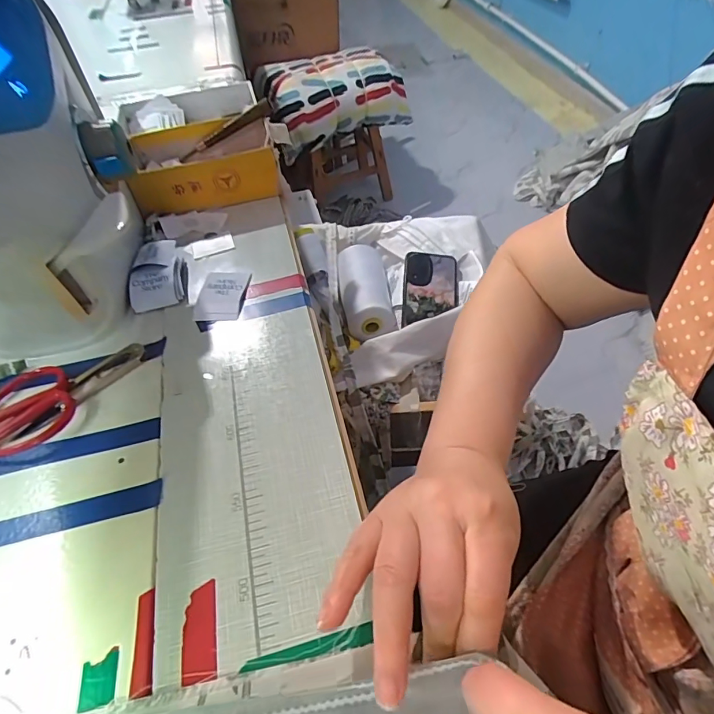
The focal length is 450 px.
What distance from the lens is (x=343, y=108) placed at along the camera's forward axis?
1553mm

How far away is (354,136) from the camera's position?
6.614ft

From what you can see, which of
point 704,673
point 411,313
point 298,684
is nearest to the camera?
point 298,684

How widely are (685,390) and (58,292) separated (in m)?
0.388

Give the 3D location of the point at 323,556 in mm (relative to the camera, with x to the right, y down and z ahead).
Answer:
(-18, 110, 250)

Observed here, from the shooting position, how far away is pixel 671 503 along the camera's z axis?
232 millimetres

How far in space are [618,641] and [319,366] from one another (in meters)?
0.303

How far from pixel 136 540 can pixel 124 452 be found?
0.209 feet

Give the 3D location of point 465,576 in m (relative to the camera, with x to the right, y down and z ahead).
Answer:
(0.049, 0.099, 0.204)

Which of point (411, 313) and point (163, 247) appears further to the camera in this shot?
point (411, 313)

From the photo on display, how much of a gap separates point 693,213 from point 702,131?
36 millimetres

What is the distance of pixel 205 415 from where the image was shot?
12.37 inches

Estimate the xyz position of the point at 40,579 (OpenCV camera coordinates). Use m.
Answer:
(-0.178, 0.125, 0.254)

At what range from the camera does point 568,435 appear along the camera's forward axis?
1062mm

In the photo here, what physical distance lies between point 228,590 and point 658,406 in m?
0.247

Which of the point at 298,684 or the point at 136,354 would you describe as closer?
the point at 298,684

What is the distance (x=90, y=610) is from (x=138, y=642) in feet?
0.115

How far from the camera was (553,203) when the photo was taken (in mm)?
1694

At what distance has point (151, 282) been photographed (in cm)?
38.6

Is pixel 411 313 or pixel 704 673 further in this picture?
pixel 411 313

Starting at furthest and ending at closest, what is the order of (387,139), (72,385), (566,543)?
(387,139)
(566,543)
(72,385)

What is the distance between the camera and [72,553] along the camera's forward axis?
10.32 inches

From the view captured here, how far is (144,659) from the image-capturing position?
0.225m
